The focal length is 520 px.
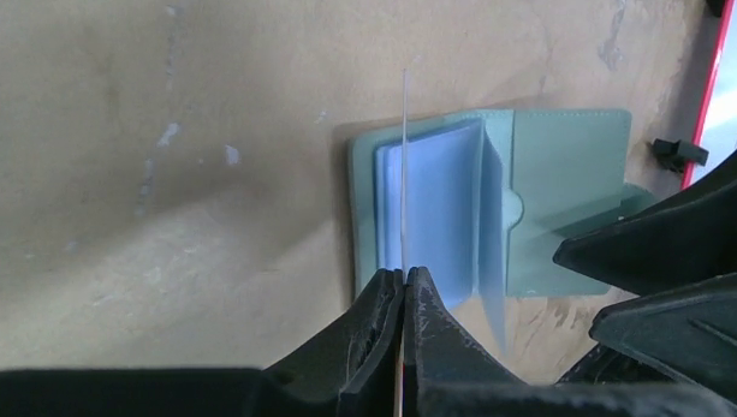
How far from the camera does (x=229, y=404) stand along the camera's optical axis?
0.033 meters

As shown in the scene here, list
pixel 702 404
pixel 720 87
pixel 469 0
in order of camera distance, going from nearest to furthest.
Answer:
1. pixel 702 404
2. pixel 469 0
3. pixel 720 87

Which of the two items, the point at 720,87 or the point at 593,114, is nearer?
the point at 593,114

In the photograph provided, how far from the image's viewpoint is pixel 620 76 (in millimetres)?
346

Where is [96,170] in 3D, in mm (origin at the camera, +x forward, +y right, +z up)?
(155, -76, 11)

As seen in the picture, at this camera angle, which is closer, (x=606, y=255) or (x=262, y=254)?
(x=262, y=254)

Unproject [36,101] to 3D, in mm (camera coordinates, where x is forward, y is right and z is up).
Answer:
(143, -85, 28)

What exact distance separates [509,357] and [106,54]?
284 millimetres

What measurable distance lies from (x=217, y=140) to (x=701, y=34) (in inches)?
17.79

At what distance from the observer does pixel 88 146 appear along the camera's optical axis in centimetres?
15.2

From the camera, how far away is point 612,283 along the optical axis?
0.240 metres

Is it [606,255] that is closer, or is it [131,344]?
[131,344]

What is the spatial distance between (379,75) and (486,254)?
4.43 inches

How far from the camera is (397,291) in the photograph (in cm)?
12.1

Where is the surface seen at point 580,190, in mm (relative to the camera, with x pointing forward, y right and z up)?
(248, 106, 9)

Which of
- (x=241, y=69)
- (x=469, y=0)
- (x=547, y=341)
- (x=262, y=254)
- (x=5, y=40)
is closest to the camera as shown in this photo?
(x=5, y=40)

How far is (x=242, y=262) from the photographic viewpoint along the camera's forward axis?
0.628 feet

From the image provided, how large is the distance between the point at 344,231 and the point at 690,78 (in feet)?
1.288

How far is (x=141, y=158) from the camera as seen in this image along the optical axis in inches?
6.36

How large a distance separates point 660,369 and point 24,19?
231mm

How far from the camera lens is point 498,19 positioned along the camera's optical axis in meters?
0.248

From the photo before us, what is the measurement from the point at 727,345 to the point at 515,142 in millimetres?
124

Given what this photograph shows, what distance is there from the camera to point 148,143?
6.37 inches
